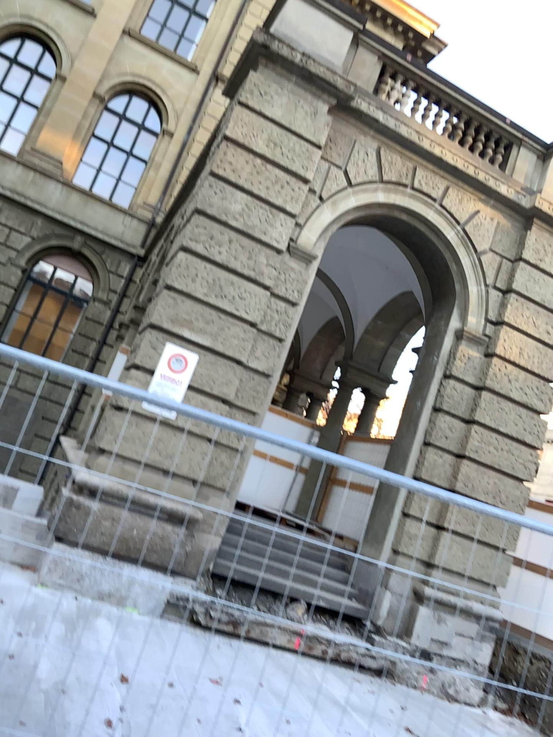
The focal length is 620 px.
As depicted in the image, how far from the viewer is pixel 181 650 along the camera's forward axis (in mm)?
2174

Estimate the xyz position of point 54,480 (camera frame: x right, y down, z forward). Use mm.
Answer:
(-777, 423, 2168)

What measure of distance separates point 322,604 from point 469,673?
60 centimetres

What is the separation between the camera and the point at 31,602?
2066 millimetres

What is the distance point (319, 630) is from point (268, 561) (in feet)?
1.00

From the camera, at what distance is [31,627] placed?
6.83 ft

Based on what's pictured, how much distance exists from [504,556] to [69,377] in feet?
5.80

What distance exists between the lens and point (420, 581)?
228 centimetres

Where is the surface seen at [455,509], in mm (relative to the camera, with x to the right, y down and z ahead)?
(682, 566, 2342)

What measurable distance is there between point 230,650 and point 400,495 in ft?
2.73

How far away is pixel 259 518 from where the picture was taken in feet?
7.41

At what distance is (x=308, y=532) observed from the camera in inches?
89.6

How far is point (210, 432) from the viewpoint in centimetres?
226

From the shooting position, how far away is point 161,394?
2268 mm

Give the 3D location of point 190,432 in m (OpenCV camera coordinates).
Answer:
(-0.31, 0.26, 2.26)

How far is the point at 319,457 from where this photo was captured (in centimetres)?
226
